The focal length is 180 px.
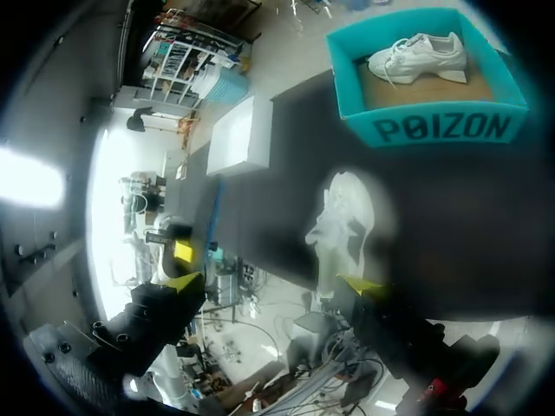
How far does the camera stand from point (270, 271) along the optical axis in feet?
2.102

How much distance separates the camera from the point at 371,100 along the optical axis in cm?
35.8

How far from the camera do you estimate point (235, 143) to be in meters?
0.674

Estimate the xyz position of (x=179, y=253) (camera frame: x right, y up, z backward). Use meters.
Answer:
(-0.141, -0.065, -0.249)

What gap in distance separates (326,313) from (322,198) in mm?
1013

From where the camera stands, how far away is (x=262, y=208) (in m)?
0.691

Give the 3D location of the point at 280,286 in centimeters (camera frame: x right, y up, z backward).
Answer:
(8.5, -72.9, -165.3)

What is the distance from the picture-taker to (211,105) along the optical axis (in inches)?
135.53

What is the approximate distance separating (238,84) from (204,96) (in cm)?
55.6

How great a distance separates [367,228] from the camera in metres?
0.368

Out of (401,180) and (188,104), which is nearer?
(401,180)

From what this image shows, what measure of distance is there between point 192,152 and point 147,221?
199.3 cm

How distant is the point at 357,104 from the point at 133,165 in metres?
4.779

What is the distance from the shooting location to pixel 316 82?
49.9 cm

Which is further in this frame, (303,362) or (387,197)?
(303,362)

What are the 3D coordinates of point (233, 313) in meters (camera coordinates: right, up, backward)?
(-0.531, -1.440, -2.240)

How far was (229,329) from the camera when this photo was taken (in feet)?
7.863

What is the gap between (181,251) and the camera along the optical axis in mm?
247

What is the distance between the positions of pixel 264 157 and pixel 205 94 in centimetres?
241.4

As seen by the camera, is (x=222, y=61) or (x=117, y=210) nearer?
(x=222, y=61)

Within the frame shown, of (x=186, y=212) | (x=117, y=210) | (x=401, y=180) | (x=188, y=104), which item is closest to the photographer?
(x=401, y=180)

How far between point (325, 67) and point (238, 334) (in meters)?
3.507

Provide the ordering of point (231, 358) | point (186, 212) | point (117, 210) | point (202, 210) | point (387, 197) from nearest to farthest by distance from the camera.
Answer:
point (202, 210) → point (387, 197) → point (186, 212) → point (231, 358) → point (117, 210)
